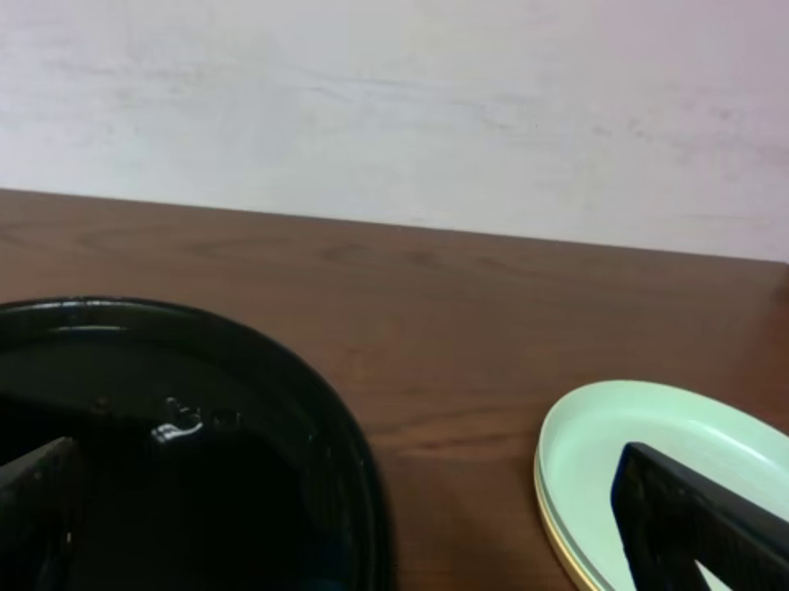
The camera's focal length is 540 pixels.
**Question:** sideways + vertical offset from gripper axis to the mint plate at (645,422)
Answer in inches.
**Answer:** Right: 7.6 inches, down: 5.8 inches

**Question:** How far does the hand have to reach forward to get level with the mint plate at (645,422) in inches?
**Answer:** About 8.1 inches

